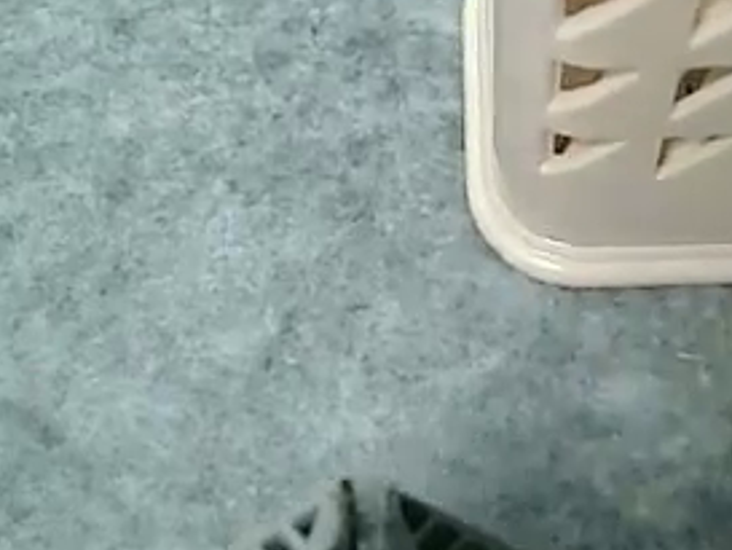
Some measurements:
Q: How far away from the viewer does the spot at (411,135) sit? Measure in cm.
A: 18.5
Q: how far between the spot at (36,486) and the spot at (285,65)
Measure in cm.
A: 7.3
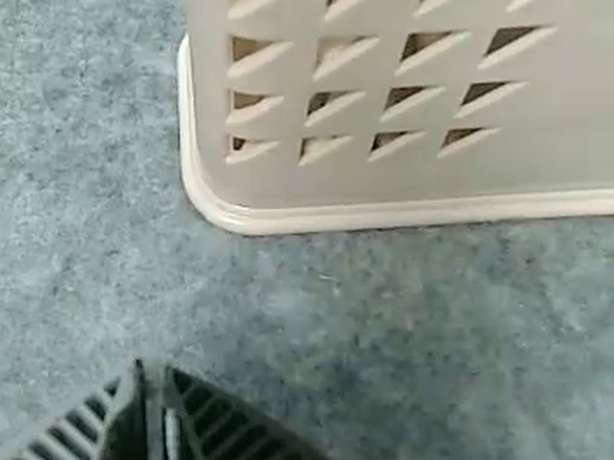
Q: How far away from the viewer does the spot at (115,452) sit? Measure in cm.
A: 10.3
Q: how far between the spot at (115,452) and the spot at (476,322)
Measure in cm.
A: 8.8
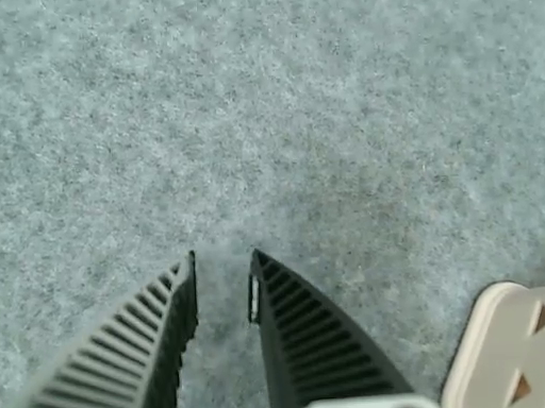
Q: How far away from the viewer does the spot at (293,300) sit? Measure in cm.
A: 11.0
Q: how far between the spot at (7,105) and the spot at (2,211)
Measure in cm.
A: 3.6
